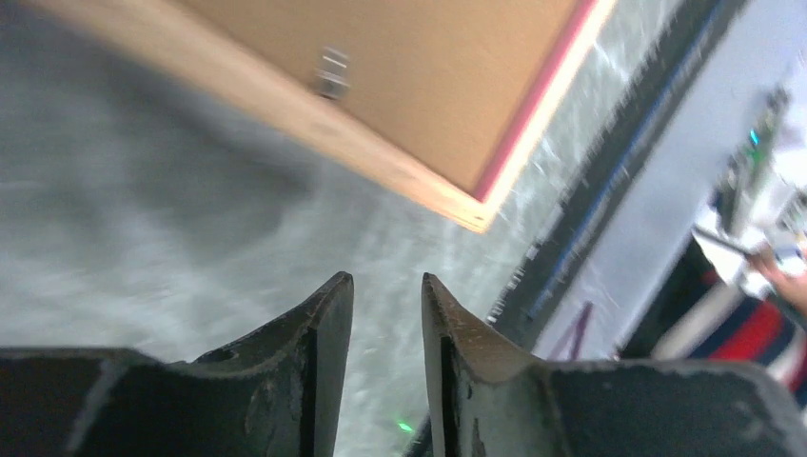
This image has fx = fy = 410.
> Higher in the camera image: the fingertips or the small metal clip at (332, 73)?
the small metal clip at (332, 73)
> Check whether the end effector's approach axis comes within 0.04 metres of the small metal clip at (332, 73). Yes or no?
no
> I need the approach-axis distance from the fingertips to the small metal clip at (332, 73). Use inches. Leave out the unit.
1.9
